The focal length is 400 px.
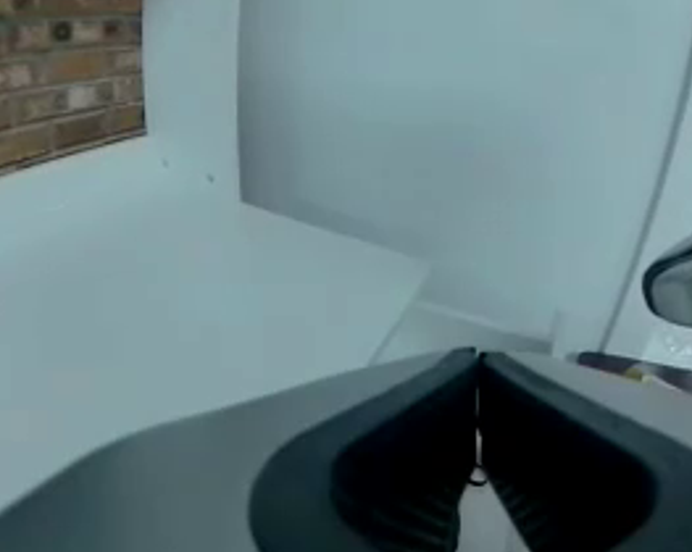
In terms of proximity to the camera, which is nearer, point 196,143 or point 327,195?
point 196,143

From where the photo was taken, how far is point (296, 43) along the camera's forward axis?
835 mm

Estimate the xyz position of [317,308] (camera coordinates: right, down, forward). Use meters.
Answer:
(-0.034, 0.038, 0.490)

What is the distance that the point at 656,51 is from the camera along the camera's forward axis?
486mm

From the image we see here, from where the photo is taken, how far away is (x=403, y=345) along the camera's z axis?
0.608 metres

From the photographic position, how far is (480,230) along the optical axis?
84.6 centimetres

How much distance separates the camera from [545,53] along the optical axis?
590mm

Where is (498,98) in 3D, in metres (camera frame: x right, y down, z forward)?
(0.289, -0.343, 0.679)

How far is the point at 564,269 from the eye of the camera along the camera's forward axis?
2.628 ft

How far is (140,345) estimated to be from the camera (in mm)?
437

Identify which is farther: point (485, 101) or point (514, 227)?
point (514, 227)

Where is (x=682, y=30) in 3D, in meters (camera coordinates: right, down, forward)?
(0.590, -0.420, 0.441)

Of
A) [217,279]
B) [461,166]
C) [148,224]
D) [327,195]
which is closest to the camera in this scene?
[217,279]

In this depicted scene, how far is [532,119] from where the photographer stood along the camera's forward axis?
0.668 meters

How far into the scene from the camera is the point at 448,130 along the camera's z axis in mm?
763

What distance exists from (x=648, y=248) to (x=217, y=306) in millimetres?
795

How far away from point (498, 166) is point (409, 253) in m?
0.315

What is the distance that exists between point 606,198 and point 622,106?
0.197 m

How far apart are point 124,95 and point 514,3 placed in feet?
2.628

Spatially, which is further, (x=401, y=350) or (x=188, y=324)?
(x=401, y=350)

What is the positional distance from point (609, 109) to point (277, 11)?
78.0 cm

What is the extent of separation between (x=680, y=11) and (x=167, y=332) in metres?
0.931

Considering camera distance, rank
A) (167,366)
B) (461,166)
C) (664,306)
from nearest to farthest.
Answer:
(664,306)
(167,366)
(461,166)
